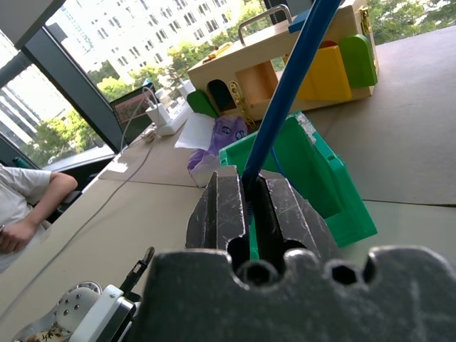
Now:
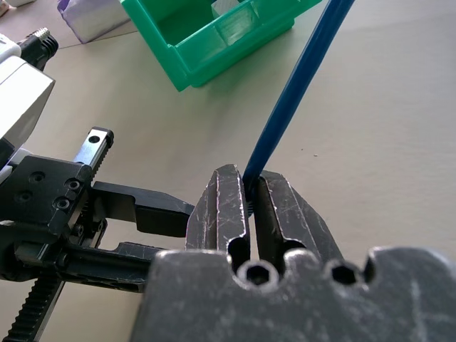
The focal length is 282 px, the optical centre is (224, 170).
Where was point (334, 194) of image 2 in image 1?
out of view
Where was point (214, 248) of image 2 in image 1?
on the gripper
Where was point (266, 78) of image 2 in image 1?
hidden
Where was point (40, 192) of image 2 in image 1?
out of view
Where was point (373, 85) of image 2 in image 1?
hidden
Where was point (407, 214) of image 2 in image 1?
out of view
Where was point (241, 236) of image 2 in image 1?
on the gripper
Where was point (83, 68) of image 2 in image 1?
hidden
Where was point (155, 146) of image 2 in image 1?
hidden
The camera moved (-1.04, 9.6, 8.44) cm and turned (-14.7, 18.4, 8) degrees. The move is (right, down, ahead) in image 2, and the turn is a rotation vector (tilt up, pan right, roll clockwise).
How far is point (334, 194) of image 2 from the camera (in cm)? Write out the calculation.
Same point in image 1: out of view, so can't triangulate
Depth by eye ≈ 15.6 cm
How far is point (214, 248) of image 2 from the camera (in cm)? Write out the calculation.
Same point in image 1: it moves with the camera, so can't triangulate
Depth by eye ≈ 6.1 cm
